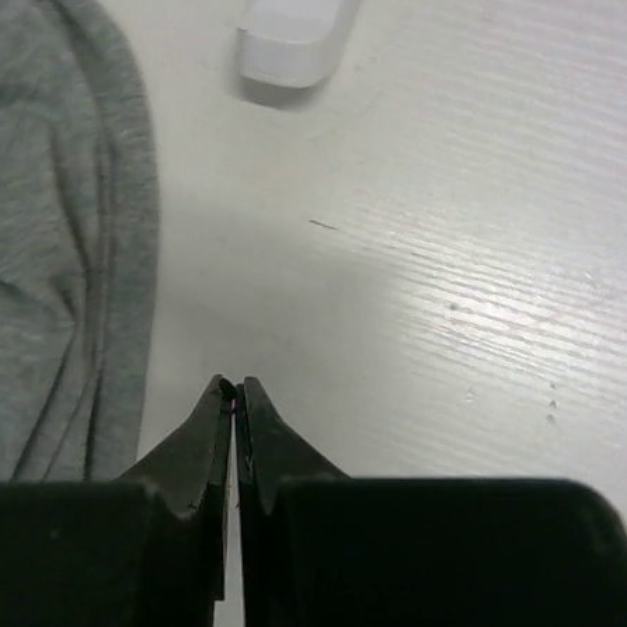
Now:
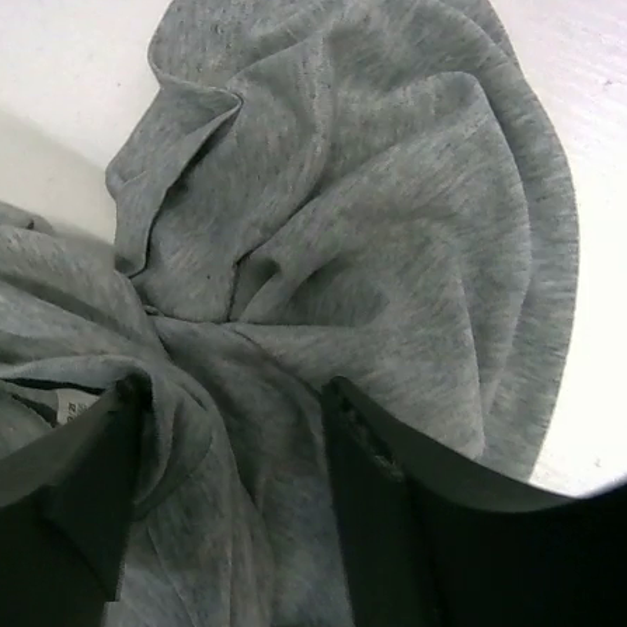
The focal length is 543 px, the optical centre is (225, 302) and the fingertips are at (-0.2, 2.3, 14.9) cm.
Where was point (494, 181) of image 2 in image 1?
[51, 55]
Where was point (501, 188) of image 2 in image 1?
[57, 59]
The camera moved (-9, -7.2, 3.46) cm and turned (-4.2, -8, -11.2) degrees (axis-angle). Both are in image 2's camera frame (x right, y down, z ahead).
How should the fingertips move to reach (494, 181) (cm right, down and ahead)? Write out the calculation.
Match in image 1: (51, 55)
Lens distortion: small
With the camera's turn undone = (51, 55) rotated by (4.2, 8, 11.2) degrees = (181, -9)
Parallax in x = 181 - 494 = -313 px
Pixels from centre = 181 - 225 = -44 px
Depth = (focal length · move right - pixels from centre · move ahead) / parallax = (543 · (-9) - (-44) · 3.46) / (-313) = (-4887 - (-152.24)) / (-313) = -4734.76 / (-313) = 15.1 cm
Right of the camera = (x - centre x) · depth / focal length = (494 - 225) · 15.1 / 543 = 7.5 cm
Down from the camera = (y - centre y) · depth / focal length = (181 - 302) · 15.1 / 543 = -3.4 cm
Offset = (right, down, depth) - fingertips = (7.5, -3.4, 15.1) - (-0.2, 2.3, 14.9) = (7.7, -5.7, 0.2) cm
Between the fingers? no
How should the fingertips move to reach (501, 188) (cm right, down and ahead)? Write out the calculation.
Match in image 1: (57, 59)
Lens distortion: small
With the camera's turn undone = (57, 59) rotated by (4.2, 8, 11.2) degrees = (186, -4)
Parallax in x = 186 - 501 = -315 px
Pixels from centre = 186 - 225 = -39 px
Depth = (focal length · move right - pixels from centre · move ahead) / parallax = (543 · (-9) - (-39) · 3.46) / (-315) = (-4887 - (-134.94)) / (-315) = -4752.06 / (-315) = 15.1 cm
Right of the camera = (x - centre x) · depth / focal length = (501 - 225) · 15.1 / 543 = 7.7 cm
Down from the camera = (y - centre y) · depth / focal length = (188 - 302) · 15.1 / 543 = -3.2 cm
Offset = (right, down, depth) - fingertips = (7.7, -3.2, 15.1) - (-0.2, 2.3, 14.9) = (7.9, -5.5, 0.2) cm
Between the fingers? no
